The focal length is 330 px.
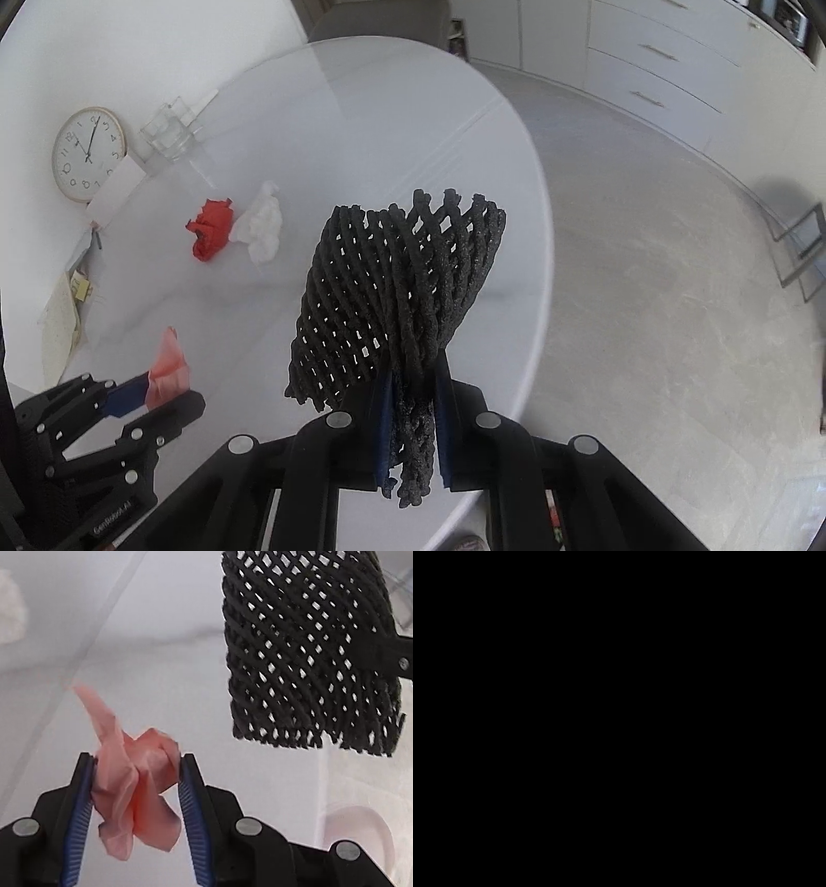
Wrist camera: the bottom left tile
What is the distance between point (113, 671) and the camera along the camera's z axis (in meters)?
0.251

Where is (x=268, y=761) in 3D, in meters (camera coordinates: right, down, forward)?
(0.050, 0.034, 0.261)

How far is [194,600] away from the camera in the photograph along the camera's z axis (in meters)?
0.301

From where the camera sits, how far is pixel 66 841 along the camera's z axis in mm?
72

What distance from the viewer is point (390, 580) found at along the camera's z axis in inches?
70.99

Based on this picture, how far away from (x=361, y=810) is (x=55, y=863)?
589 millimetres

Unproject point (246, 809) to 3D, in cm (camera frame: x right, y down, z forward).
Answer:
(3.2, 6.7, 24.2)

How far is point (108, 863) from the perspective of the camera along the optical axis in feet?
0.658

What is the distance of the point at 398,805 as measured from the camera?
1.205 meters

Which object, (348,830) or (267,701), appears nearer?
(267,701)

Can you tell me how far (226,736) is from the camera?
25.8cm

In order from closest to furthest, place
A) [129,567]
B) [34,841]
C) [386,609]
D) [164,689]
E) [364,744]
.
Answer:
[34,841] → [386,609] → [364,744] → [164,689] → [129,567]

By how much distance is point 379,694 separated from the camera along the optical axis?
0.517ft

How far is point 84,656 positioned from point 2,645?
0.235 feet

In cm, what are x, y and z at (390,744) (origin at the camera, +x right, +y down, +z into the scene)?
(10.9, 1.7, 17.3)

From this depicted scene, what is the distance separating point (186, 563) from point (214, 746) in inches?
7.63

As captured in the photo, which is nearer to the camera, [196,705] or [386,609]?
[386,609]

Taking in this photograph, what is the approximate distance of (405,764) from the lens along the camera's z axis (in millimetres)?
1292

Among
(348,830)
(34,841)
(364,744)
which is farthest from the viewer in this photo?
(348,830)

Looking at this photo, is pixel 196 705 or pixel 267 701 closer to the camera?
pixel 267 701

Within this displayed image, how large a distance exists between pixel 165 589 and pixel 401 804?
1367 mm

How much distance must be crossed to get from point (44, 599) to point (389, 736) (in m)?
0.289

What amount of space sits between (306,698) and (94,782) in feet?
0.355
